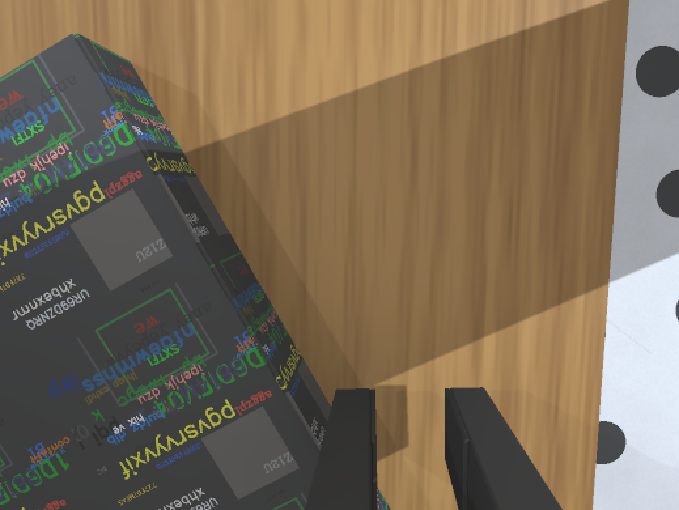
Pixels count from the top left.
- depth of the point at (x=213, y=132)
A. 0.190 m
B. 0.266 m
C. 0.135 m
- C.
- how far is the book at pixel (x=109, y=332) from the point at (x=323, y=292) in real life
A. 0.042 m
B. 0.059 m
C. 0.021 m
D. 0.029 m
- B.
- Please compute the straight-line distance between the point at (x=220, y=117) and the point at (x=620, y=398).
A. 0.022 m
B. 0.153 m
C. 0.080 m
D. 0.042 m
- B.
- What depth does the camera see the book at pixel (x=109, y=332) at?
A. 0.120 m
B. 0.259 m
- A.
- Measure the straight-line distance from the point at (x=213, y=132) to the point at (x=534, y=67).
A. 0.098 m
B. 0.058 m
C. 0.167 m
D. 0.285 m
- A.
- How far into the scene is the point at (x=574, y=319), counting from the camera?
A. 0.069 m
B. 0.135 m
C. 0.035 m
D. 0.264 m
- B.
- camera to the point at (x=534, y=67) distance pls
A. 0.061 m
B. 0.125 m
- B.
